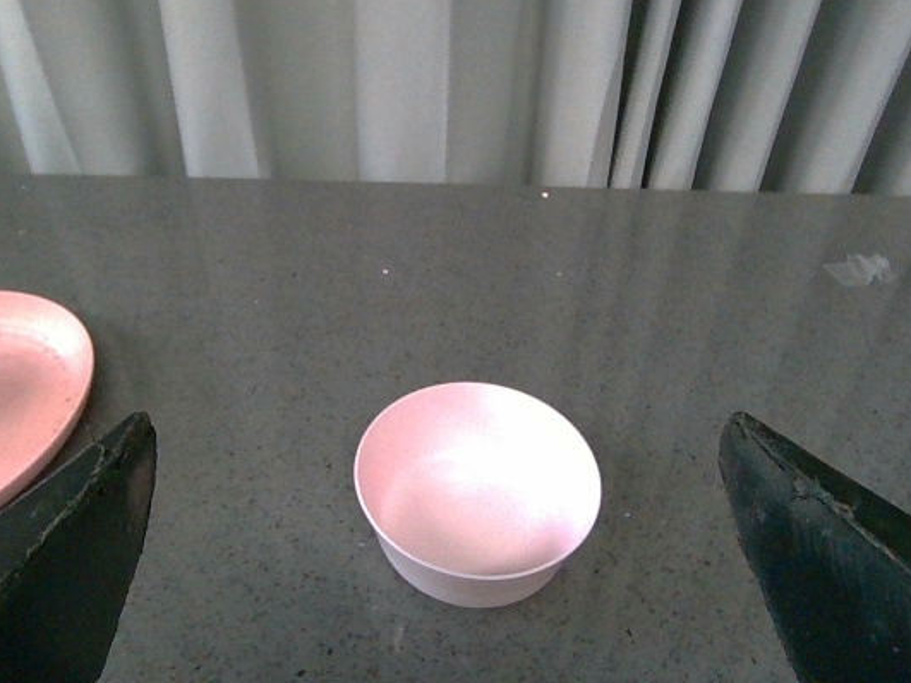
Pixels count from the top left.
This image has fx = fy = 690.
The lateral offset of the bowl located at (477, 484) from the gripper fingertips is 47 millimetres to the right.
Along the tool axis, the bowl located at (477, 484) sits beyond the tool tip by 209 millimetres.
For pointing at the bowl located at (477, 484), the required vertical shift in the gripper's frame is down.
